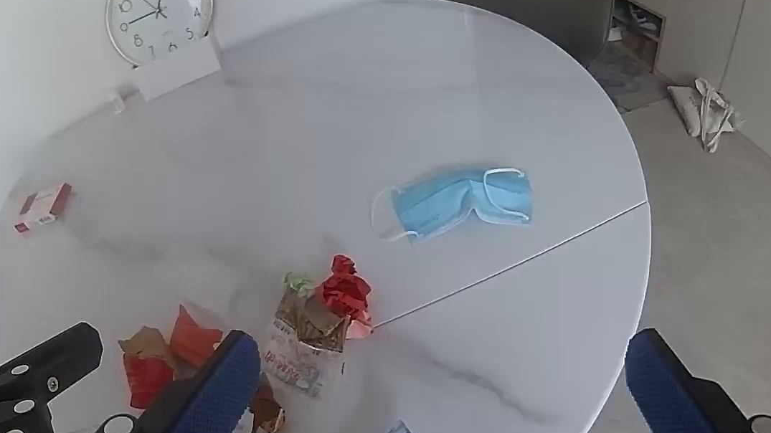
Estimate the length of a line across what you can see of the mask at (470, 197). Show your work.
Real size: about 19.3 cm
Edges: (371, 214), (532, 188)
Size in the image = sqrt((532 - 371)^2 + (214 - 188)^2) = 163 px
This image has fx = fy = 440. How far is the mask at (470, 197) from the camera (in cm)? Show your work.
Distance = focal length * real size / size in the image = 440 * 19.3 / 163 = 52.1 cm
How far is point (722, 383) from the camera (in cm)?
100.3
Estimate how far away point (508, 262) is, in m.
0.461
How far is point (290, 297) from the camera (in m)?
0.403
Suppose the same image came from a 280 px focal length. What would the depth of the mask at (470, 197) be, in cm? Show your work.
Distance = focal length * real size / size in the image = 280 * 19.3 / 163 = 33.2 cm
